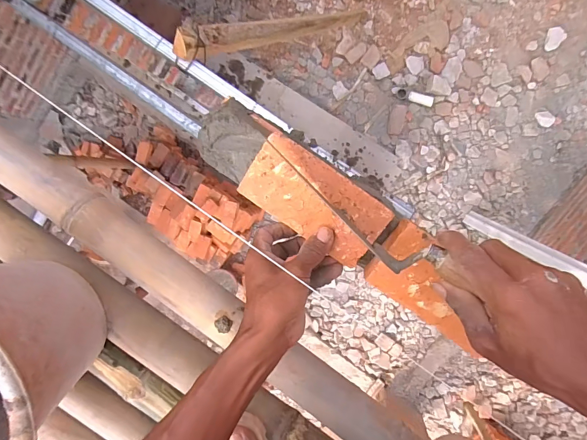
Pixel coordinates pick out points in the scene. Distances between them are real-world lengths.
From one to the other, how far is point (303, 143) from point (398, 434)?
1.891 ft

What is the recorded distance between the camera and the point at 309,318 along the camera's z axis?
8.182 feet

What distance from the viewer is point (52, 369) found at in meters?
0.340

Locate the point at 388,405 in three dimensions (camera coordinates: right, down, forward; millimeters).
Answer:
(668, 1305, 2398)

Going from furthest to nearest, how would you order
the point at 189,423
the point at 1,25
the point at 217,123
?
the point at 1,25 > the point at 217,123 > the point at 189,423

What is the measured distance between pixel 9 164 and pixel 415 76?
224.6cm

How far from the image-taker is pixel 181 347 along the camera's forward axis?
0.464m

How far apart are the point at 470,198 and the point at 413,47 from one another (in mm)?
1008

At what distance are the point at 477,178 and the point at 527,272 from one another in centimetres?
222.9

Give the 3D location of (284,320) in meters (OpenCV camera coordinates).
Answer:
(-0.008, 0.092, 0.317)

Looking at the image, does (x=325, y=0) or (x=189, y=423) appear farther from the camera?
(x=325, y=0)

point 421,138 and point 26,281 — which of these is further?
point 421,138

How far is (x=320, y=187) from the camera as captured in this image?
1.223 feet

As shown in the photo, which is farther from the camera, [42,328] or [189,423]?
[42,328]

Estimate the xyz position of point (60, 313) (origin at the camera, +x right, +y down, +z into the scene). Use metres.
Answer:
(-0.247, 0.100, 0.375)

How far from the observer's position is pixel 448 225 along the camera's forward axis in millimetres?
2279

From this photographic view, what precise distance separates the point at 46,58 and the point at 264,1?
1.430 metres

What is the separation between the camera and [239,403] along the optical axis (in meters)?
0.301

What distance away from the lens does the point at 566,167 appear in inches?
82.43

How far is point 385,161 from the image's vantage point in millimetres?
2249

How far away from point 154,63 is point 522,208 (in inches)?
85.61

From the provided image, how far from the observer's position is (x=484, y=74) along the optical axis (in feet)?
7.127

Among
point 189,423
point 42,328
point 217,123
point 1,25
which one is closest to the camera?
point 189,423
